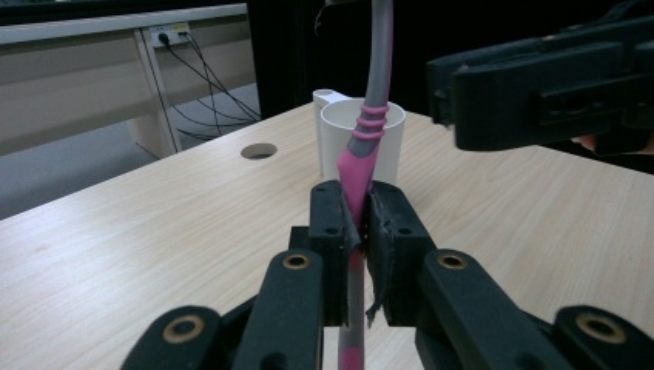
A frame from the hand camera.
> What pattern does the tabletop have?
It has a pale wood-grain pattern.
> How far from the camera would you say pixel (332, 253) is? Report lengths in centimeters.
7.1 cm
> Range to the toothbrush @ (363, 145)? Report lengths in centimeters.
8.4 cm
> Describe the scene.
A black gripper holds a grey and pink toothbrush upright over a light wood-look table. A white cup with a handle stands behind it, and another black device reaches in from the right. In the background there is another desk or panel with a socket and dangling black cables.
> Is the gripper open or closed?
The gripper is closed around the object it is holding.
